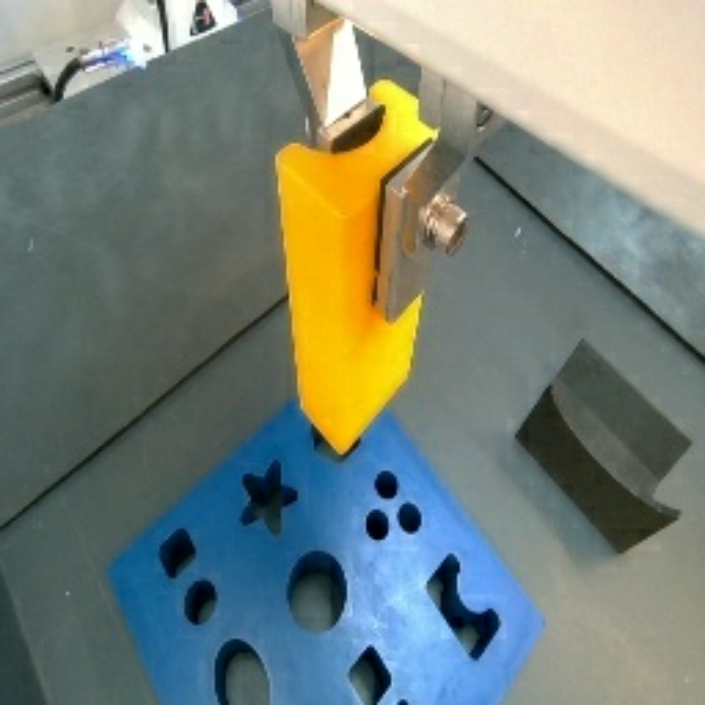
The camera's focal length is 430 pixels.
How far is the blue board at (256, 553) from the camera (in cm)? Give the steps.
True size ≈ 27.7 cm
Edges: (125, 553), (494, 553)
Apparent size = 494 − 125 = 369 px
Distance from the camera = focal length × true size ÷ apparent size = 430 × 27.7 ÷ 369 = 32.3 cm
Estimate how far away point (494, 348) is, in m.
0.481
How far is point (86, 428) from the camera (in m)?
0.380
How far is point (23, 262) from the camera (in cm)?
32.4
